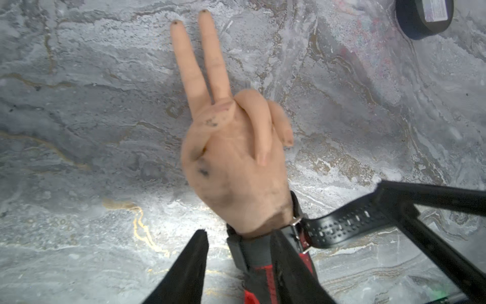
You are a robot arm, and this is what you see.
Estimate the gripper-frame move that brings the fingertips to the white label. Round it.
11 in to the right, 5 in up and 9 in forward, relative to the hand.

